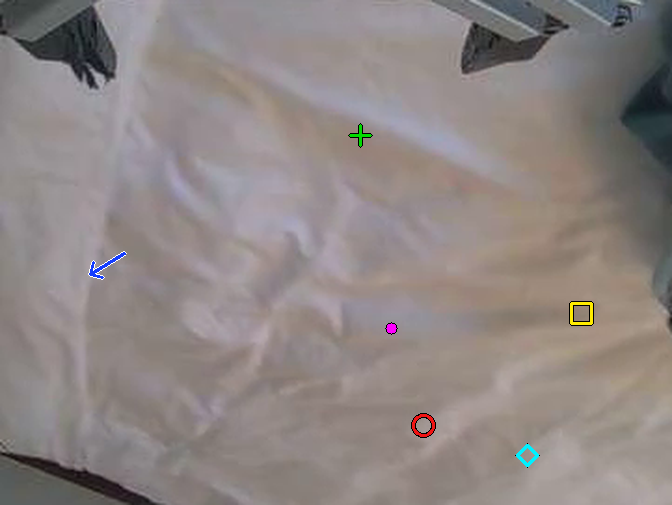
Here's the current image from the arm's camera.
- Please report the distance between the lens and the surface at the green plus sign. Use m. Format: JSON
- {"answer_m": 0.634}
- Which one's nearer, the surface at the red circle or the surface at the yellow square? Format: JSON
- {"answer": "surface at the yellow square"}
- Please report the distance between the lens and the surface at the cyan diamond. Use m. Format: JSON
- {"answer_m": 0.953}
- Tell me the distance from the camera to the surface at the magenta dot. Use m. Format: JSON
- {"answer_m": 0.830}
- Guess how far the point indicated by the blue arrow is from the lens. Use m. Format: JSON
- {"answer_m": 0.878}
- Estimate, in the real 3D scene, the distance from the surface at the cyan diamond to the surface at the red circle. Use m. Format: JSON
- {"answer_m": 0.138}
